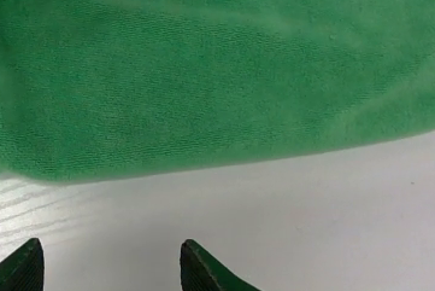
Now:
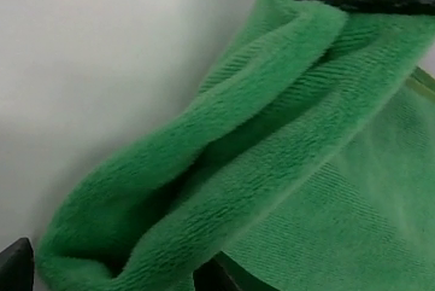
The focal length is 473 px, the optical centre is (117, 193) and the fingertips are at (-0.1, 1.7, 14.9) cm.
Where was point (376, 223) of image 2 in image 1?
[238, 32]
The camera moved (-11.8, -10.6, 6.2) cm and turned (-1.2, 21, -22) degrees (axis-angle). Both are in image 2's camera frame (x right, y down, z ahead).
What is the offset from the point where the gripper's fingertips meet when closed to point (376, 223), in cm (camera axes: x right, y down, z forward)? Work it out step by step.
Match in image 1: (238, 32)
Lens distortion: small
Corrected for the turn = (238, 32) rotated by (1.2, -21, 22) degrees = (117, 51)
Parallax in x = 117 - 376 = -259 px
Pixels from centre = 117 - 117 = 0 px
Depth = (focal length * move right - pixels from centre * move ahead) / parallax = (473 * (-11.8) - 0 * 6.2) / (-259) = (-5581.4 - 0) / (-259) = -5581.4 / (-259) = 21.5 cm
Right of the camera = (x - centre x) * depth / focal length = (376 - 117) * 21.5 / 473 = 11.8 cm
Down from the camera = (y - centre y) * depth / focal length = (223 - 193) * 21.5 / 473 = 1.4 cm
Offset = (right, down, depth) - fingertips = (11.8, 1.4, 21.5) - (-0.1, 1.7, 14.9) = (11.9, -0.3, 6.6) cm
Between the fingers? no
